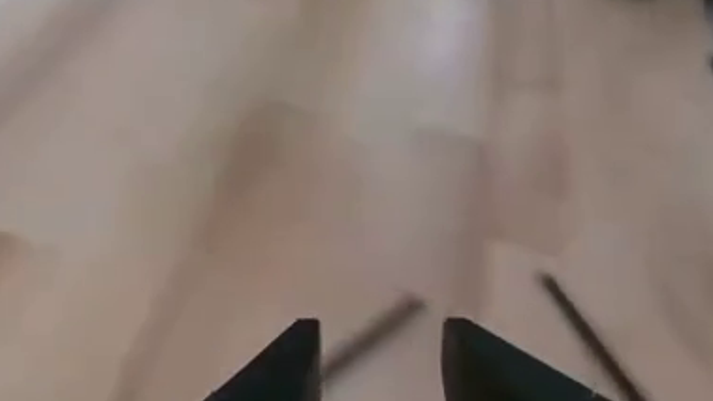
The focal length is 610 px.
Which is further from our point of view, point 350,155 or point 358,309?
point 350,155

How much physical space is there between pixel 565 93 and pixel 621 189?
9.1 cm

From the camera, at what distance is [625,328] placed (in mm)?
299

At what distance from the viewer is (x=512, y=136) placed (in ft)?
1.265

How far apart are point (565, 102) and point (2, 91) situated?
0.346m

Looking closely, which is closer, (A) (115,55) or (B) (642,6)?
(A) (115,55)

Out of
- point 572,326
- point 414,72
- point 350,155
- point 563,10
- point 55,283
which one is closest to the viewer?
point 55,283

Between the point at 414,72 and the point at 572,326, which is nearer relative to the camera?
the point at 572,326

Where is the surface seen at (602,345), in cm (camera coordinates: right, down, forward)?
(11.7, 6.9, 28.9)

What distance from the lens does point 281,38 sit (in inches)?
15.91

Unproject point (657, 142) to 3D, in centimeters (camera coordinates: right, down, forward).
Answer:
(20.0, -3.8, 41.7)

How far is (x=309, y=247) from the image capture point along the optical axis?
0.953 ft

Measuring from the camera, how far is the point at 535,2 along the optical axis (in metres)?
0.515

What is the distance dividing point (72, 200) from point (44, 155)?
0.109 feet

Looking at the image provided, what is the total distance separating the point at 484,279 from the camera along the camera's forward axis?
0.986 ft

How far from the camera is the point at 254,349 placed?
24.8 cm

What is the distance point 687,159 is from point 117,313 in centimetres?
36.4

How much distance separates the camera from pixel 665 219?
0.363 m

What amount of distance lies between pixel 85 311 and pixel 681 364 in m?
0.273

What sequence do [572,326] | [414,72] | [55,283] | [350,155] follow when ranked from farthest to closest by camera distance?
[414,72], [350,155], [572,326], [55,283]

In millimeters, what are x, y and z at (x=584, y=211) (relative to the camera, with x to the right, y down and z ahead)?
(129, 7, 351)

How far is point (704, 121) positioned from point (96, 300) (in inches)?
16.52

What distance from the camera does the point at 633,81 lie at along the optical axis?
1.519 ft
